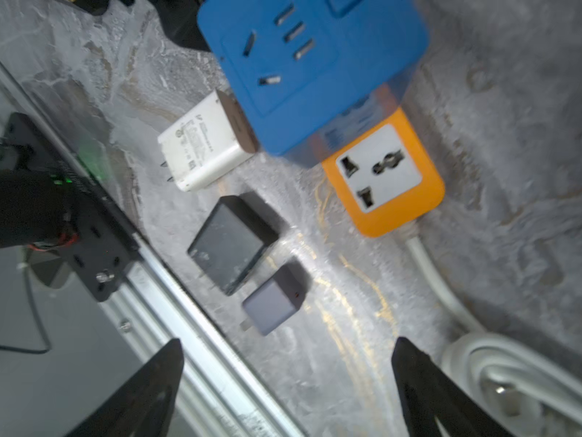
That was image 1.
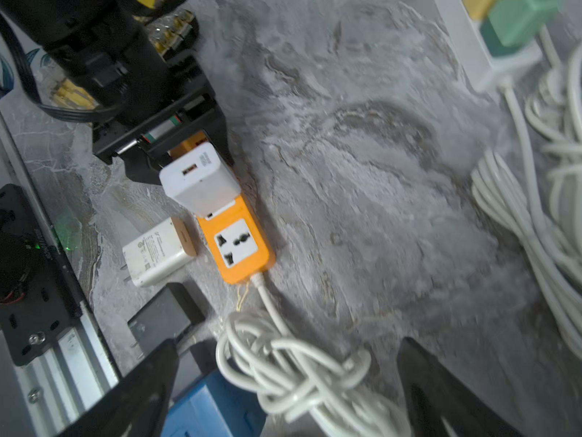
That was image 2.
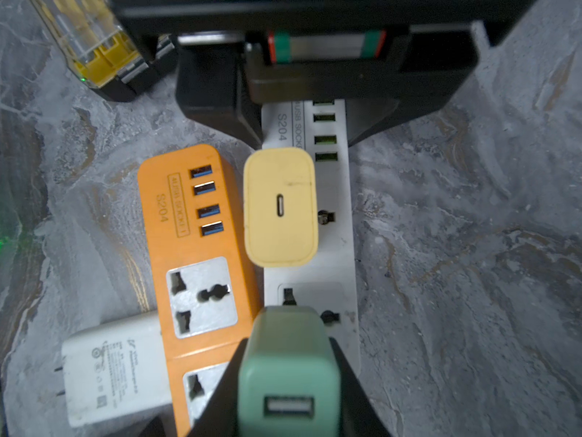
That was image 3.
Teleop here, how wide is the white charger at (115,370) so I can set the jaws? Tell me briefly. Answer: 2.2 inches or so.
